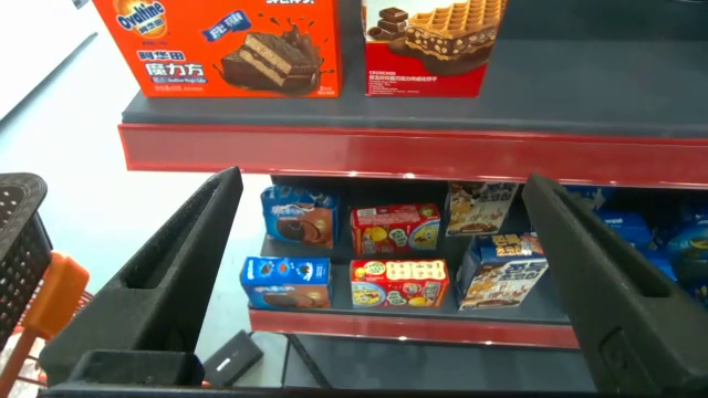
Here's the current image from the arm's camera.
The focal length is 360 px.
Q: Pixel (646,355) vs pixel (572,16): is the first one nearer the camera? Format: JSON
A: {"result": true}
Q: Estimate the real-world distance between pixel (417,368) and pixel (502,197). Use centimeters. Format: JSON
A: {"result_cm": 45.1}
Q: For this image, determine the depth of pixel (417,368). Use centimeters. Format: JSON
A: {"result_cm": 81.1}
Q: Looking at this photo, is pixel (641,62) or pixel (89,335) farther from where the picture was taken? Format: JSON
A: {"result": "pixel (641,62)"}
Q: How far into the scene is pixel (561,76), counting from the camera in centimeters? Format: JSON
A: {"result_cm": 32.6}
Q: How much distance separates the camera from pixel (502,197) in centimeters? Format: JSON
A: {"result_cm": 58.4}
